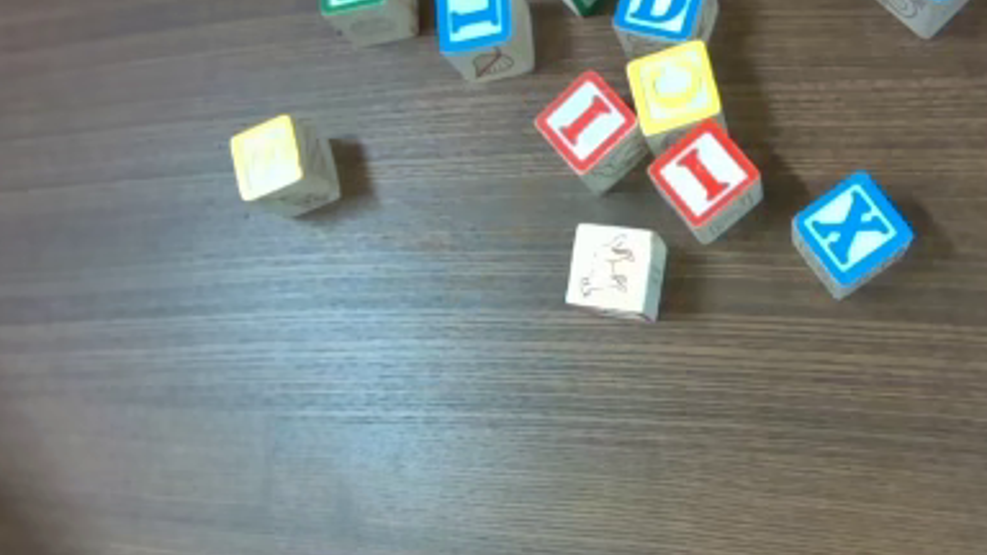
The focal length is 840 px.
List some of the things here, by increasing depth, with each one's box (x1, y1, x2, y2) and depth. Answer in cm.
1. wooden letter block: [792, 172, 912, 298]; 28.3 cm
2. wooden letter block: [650, 121, 763, 244]; 29.6 cm
3. wooden letter block: [627, 41, 725, 154]; 30.1 cm
4. wooden letter block: [565, 224, 666, 321]; 30.1 cm
5. wooden letter block: [535, 72, 648, 195]; 30.7 cm
6. wooden letter block: [231, 116, 339, 216]; 33.9 cm

